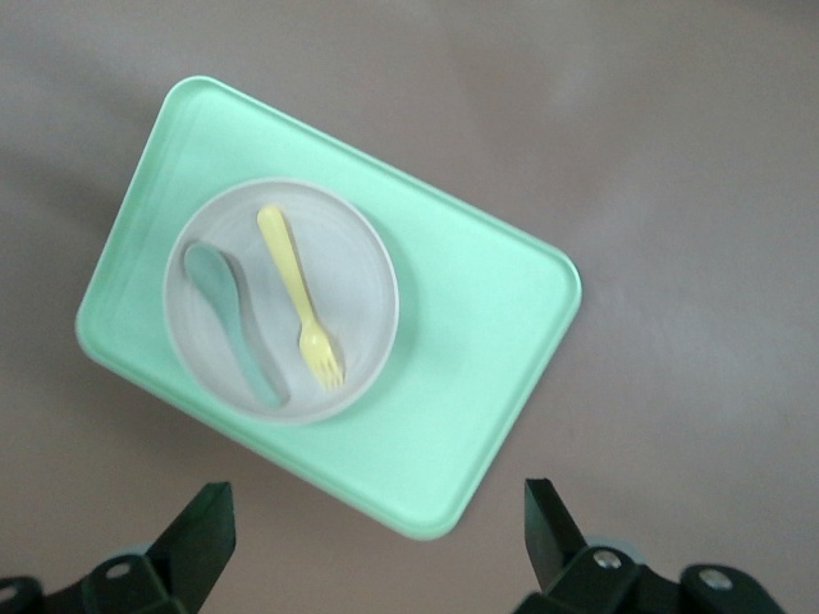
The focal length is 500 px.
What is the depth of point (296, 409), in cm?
42.1
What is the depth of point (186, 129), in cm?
41.8
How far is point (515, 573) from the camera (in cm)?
41.8
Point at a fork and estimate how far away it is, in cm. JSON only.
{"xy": [314, 342], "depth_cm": 41.1}
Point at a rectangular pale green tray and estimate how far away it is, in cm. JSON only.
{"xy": [490, 294], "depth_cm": 39.8}
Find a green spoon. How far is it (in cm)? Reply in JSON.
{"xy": [209, 271], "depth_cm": 39.8}
